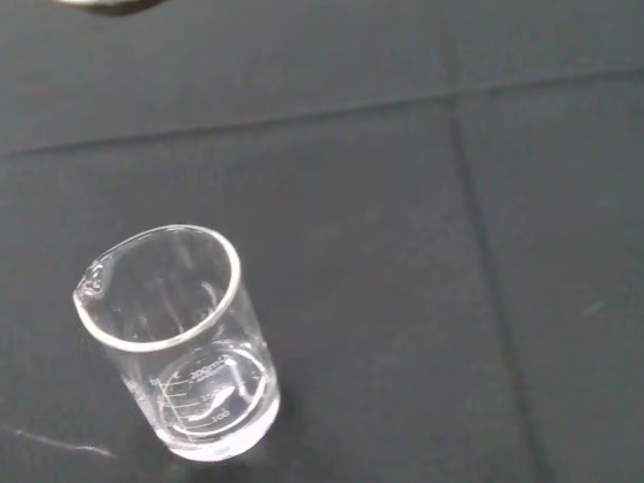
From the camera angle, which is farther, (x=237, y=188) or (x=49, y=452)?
(x=237, y=188)

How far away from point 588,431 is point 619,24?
351mm

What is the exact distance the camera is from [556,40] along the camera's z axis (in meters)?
0.559

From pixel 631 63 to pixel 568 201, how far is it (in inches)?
5.94

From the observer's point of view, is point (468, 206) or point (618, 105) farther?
point (618, 105)

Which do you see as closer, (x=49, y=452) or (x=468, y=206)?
(x=49, y=452)

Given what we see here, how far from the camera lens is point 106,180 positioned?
20.50 inches

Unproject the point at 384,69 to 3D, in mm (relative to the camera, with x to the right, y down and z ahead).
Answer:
(48, -132, 567)

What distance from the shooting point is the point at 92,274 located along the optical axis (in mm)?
320

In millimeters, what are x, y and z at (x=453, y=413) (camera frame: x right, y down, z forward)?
(62, 82, 350)

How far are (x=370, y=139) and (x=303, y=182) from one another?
5.9cm

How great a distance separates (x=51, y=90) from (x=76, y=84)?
0.021 metres

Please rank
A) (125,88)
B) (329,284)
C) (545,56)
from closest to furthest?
1. (329,284)
2. (545,56)
3. (125,88)

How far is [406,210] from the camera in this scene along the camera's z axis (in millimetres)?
454

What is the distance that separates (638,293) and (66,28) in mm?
553

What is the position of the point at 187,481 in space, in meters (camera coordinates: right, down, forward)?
(-0.064, 0.113, 0.345)

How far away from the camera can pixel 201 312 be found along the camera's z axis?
0.338 meters

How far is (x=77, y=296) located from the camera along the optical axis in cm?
30.8

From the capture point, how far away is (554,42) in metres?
0.557

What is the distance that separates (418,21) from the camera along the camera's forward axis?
0.609m

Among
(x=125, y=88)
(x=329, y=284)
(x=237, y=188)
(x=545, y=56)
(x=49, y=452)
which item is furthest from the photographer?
(x=125, y=88)

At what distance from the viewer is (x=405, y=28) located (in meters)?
0.604

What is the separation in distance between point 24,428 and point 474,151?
1.035 ft
